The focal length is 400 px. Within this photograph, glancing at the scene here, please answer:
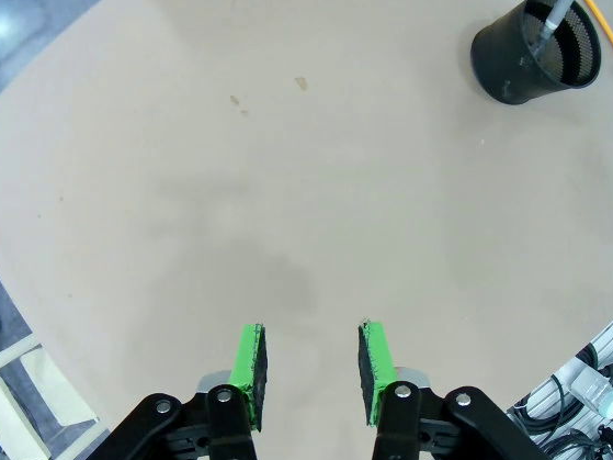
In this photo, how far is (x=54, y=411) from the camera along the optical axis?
43.59 inches

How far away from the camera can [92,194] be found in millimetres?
329

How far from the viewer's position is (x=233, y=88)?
12.66 inches

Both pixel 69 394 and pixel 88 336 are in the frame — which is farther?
pixel 69 394

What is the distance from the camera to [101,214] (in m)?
0.33

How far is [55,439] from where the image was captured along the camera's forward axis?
1239 millimetres

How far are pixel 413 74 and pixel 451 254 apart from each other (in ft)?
0.54

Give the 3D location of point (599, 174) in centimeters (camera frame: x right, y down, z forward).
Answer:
(31.5, -6.3, 34.4)

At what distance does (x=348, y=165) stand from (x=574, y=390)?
495 mm

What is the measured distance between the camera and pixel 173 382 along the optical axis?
0.36m

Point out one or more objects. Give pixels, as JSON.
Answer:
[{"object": "holder", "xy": [533, 49]}]

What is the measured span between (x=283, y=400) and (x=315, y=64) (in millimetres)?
312

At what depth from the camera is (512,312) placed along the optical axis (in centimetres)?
36.0

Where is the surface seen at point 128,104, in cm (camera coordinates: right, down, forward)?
(-15.8, -11.3, 31.9)

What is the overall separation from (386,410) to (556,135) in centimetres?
36.0

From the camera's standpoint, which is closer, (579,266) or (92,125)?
(92,125)

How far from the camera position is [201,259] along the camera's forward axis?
1.120 feet

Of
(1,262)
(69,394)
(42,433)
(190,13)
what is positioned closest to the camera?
(190,13)
